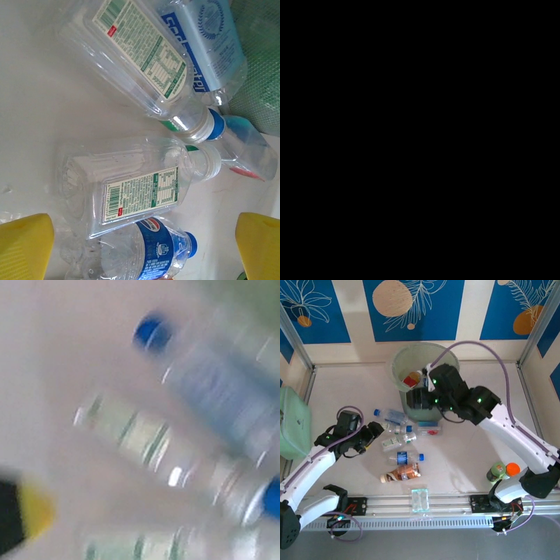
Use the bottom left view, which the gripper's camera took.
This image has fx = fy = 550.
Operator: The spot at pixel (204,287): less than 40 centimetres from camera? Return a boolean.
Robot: true
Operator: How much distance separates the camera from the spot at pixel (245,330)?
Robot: The spot at pixel (245,330) appears at a camera distance of 16.1 centimetres.
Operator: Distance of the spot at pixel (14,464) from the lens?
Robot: Seen from the camera, the spot at pixel (14,464) lies at a depth of 52.4 centimetres.
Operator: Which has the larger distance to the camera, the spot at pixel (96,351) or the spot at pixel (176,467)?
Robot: Between the spot at pixel (96,351) and the spot at pixel (176,467), the more distant from the lens is the spot at pixel (96,351).
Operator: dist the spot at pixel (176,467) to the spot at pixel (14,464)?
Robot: From the spot at pixel (176,467) to the spot at pixel (14,464) it is 18.7 centimetres.
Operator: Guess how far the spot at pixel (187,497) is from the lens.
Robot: The distance from the camera to the spot at pixel (187,497) is 45.0 centimetres.
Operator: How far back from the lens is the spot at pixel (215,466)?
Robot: The image puts the spot at pixel (215,466) at a depth of 40.2 centimetres.
